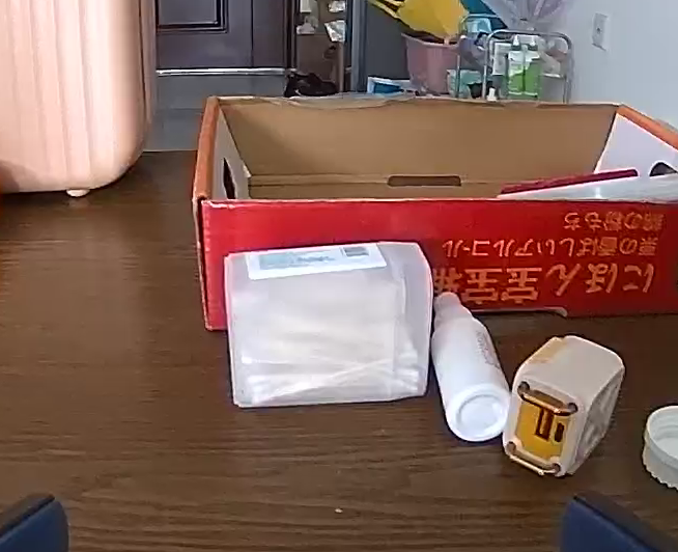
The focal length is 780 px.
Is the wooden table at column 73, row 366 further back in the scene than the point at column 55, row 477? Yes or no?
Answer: Yes.
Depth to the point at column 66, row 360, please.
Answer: Around 35.8 cm.
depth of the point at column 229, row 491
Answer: Around 28.1 cm.
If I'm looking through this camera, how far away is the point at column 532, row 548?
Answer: Around 25.6 cm.
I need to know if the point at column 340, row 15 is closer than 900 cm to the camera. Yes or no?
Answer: Yes.
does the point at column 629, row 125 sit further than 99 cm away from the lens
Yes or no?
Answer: No.
